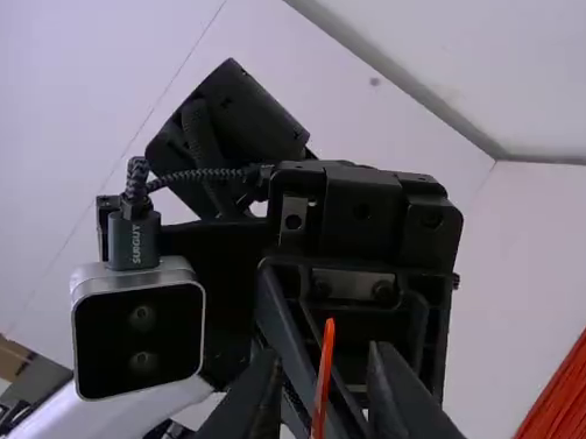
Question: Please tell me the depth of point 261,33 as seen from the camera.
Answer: About 31.8 inches.

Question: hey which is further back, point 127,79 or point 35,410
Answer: Point 127,79.

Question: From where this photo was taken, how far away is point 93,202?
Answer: About 32.1 inches.

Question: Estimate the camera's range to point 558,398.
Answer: About 19.4 inches.

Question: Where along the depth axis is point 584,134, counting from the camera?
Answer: About 24.8 inches.

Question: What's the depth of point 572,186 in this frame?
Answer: About 26.2 inches.

